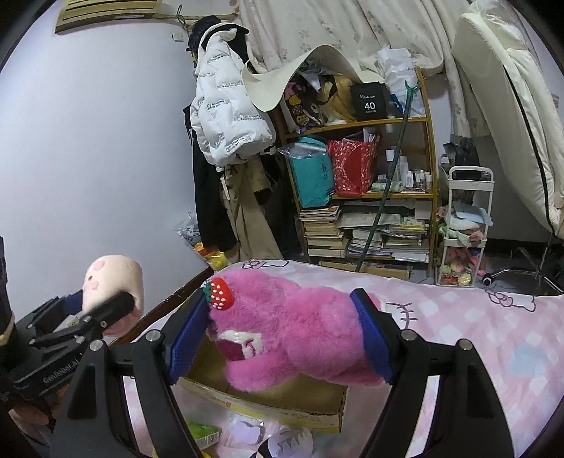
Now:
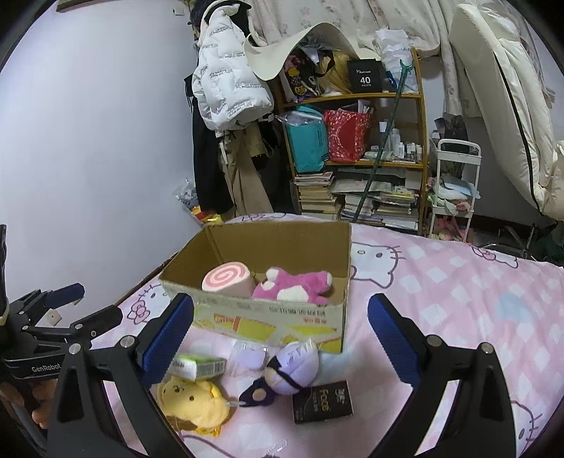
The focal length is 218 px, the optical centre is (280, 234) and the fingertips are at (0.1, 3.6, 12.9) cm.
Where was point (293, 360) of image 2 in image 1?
[282, 451]
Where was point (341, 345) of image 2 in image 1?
[339, 429]
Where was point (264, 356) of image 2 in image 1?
[260, 432]
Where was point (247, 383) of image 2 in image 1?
[242, 455]
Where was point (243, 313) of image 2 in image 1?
[233, 402]
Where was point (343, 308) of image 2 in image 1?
[339, 416]
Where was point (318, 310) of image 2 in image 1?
[312, 416]
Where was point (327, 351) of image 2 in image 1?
[324, 431]
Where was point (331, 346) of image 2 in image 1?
[328, 430]
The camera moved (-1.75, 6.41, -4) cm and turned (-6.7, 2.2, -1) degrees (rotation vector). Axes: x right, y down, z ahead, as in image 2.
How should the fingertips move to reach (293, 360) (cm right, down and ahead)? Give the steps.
Match in image 1: (282, 451)
Lens distortion: too large to triangulate
Depth by eye ~ 18.7 cm
Right of the camera ~ 1.2 cm
Down from the camera ~ 12.3 cm
Offset = (right, down, depth) - fingertips = (1.2, 12.3, 18.7) - (0.1, 3.6, 12.9) = (1.1, 8.7, 5.8) cm
If I closed now, would that point be between the fingertips? no
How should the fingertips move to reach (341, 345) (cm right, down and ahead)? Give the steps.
Match in image 1: (339, 429)
Lens distortion: too large to triangulate
Depth by eye ~ 22.6 cm
Right of the camera ~ 7.2 cm
Down from the camera ~ 13.2 cm
Offset = (right, down, depth) - fingertips = (7.2, 13.2, 22.6) - (0.1, 3.6, 12.9) = (7.1, 9.6, 9.7) cm
If I closed now, would that point be between the fingertips? no
